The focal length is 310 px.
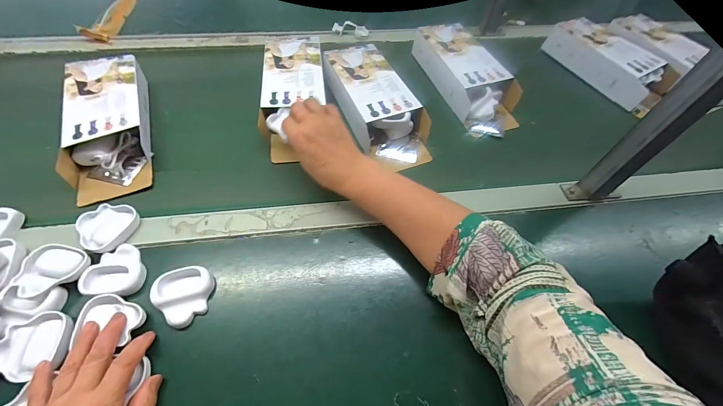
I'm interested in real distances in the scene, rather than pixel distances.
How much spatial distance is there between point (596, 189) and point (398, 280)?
0.29m

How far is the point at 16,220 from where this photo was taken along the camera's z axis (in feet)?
1.24

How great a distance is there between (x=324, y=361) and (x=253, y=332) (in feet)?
0.28

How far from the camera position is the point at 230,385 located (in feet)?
1.01

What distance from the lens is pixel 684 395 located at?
7.22 inches

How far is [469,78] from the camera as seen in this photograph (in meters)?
0.50

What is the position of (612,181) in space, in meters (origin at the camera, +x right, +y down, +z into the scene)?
(0.320, -0.028, 0.394)

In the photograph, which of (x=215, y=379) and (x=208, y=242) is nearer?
(x=215, y=379)

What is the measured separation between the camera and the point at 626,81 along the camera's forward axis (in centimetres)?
50.5

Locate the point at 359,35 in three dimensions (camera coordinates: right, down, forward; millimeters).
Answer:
(-4, -343, 630)

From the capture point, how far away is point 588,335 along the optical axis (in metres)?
0.23

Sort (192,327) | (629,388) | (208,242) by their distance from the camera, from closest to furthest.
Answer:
(629,388) → (192,327) → (208,242)

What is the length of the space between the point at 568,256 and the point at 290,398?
1.206 ft

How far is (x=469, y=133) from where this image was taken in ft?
1.67

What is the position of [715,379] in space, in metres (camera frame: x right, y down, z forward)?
(0.340, 0.170, 0.297)

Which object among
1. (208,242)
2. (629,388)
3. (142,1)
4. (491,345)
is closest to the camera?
(629,388)

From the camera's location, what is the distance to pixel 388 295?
364 mm

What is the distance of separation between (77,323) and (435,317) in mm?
380

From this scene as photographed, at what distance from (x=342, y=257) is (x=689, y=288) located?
373mm

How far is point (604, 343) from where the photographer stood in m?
0.22

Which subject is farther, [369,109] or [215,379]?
[369,109]

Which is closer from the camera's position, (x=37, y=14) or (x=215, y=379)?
(x=215, y=379)

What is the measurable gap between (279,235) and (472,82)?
38.3 centimetres
